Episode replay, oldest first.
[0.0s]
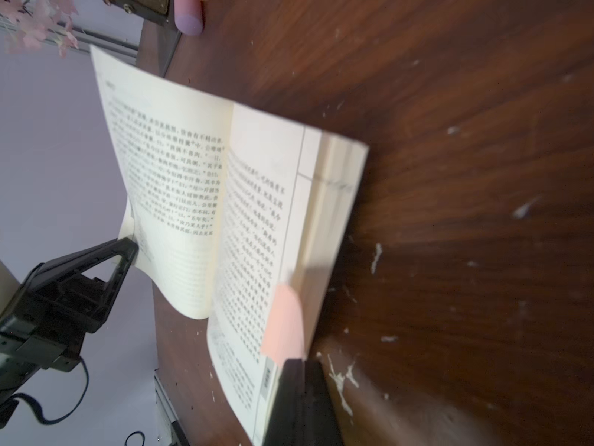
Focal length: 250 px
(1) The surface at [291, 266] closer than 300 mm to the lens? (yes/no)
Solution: Yes.
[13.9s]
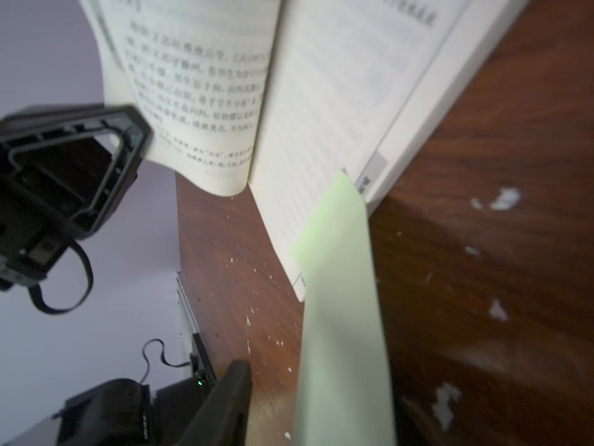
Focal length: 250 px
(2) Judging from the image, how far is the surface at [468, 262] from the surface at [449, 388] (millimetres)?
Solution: 35 mm.
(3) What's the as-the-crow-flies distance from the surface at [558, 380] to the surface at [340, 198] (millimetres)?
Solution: 68 mm.
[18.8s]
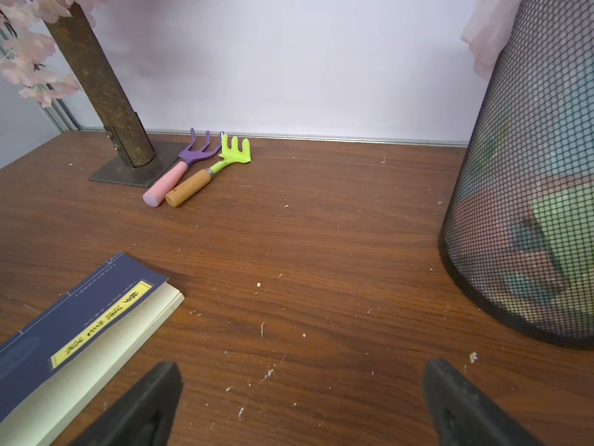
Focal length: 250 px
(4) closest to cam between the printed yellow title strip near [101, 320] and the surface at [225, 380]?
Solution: The surface at [225, 380].
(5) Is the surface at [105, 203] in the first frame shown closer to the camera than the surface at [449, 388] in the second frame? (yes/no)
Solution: No.
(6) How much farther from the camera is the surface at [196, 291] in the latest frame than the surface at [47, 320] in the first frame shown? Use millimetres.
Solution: 88 mm.
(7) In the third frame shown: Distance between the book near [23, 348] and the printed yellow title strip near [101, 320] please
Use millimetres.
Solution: 81 mm.
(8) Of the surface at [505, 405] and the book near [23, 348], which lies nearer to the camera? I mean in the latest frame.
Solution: The surface at [505, 405].
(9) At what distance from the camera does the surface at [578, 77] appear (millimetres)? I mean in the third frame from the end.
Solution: 65 mm.
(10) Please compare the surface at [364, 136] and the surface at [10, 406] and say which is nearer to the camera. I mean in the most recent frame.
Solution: The surface at [10, 406].
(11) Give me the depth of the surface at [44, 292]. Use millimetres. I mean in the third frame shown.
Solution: 316 mm.
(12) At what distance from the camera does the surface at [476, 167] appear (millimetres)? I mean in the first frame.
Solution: 82 mm.
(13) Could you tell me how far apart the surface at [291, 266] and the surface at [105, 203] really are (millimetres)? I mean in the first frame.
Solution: 625 mm.
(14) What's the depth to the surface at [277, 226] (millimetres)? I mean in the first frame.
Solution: 128 mm.
